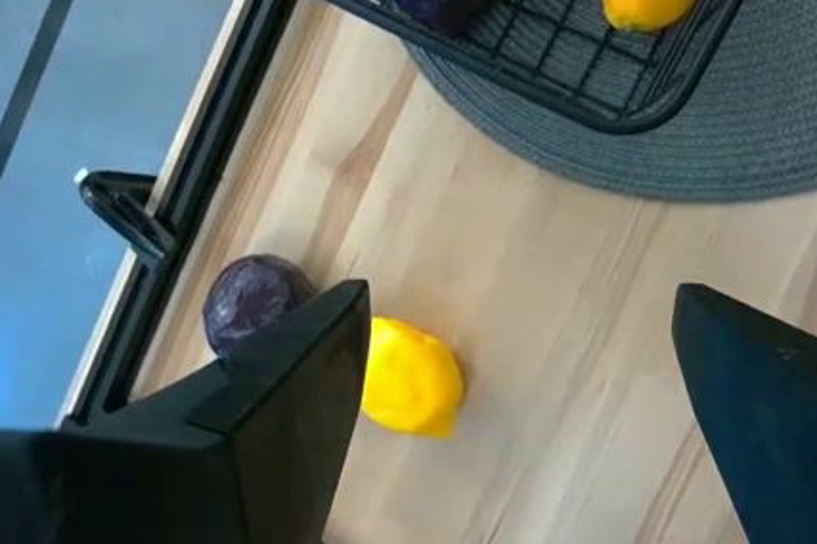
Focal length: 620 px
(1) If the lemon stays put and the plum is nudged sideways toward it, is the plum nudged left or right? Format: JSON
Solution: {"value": "right"}
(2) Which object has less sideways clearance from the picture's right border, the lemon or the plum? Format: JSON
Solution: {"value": "the lemon"}
